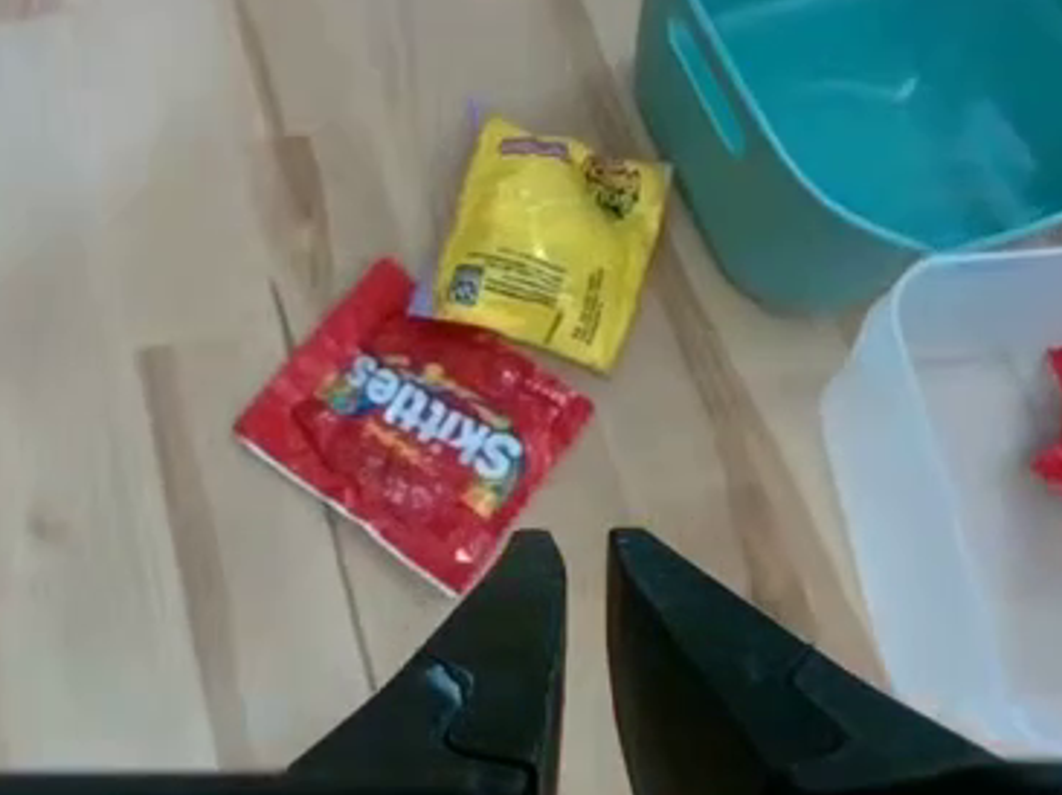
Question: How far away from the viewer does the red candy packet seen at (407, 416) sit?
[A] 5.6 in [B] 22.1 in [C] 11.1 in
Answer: C

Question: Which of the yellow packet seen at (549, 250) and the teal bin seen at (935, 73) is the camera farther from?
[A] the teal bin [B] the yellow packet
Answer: A

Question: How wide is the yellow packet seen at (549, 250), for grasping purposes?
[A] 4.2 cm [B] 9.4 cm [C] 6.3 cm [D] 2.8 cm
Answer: C

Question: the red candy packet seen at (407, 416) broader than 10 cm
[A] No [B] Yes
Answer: A

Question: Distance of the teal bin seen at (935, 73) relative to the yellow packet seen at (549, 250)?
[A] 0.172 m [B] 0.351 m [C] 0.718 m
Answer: A

